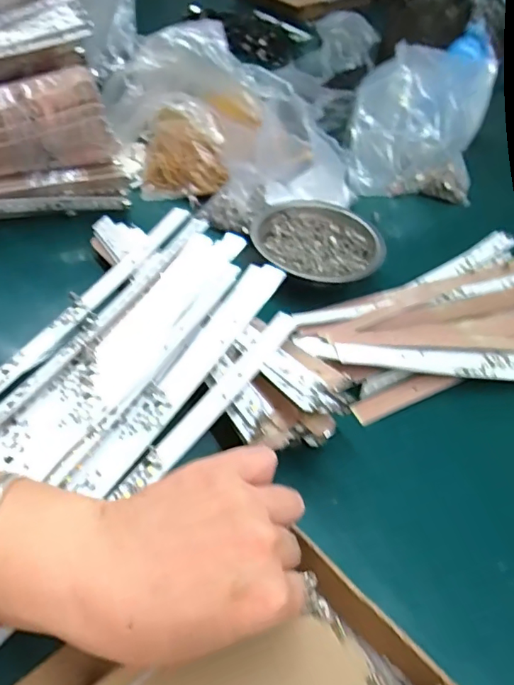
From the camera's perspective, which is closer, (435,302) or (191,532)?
(191,532)

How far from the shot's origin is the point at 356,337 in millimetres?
428

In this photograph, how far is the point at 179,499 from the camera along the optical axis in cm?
23.7

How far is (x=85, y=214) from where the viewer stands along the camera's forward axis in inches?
21.71

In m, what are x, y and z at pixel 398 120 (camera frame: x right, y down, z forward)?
(0.173, -0.273, 0.650)

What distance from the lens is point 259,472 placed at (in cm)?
26.4

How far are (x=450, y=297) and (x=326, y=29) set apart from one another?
1.946 feet

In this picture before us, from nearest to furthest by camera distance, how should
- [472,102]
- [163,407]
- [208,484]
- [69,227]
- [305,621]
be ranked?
[208,484] < [305,621] < [163,407] < [69,227] < [472,102]

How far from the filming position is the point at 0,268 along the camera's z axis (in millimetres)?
490

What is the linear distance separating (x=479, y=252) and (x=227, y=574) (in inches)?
17.87

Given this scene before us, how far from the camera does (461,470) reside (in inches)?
15.37

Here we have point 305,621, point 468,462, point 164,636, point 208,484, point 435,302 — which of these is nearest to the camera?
point 164,636

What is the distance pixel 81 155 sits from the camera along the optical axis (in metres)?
0.51

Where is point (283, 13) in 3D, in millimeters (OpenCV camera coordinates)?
(55, -671, 1081)

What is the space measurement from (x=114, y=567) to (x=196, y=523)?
37 mm

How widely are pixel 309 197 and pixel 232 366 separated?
0.27 m

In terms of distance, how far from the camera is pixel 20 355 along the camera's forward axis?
0.40m

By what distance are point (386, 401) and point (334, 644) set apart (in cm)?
18.7

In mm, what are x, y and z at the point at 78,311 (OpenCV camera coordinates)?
(-144, -25, 425)

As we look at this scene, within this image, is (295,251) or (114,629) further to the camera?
(295,251)

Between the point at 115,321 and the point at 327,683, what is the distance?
27.3 centimetres

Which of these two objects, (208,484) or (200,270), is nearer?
(208,484)

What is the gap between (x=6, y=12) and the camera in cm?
46.4
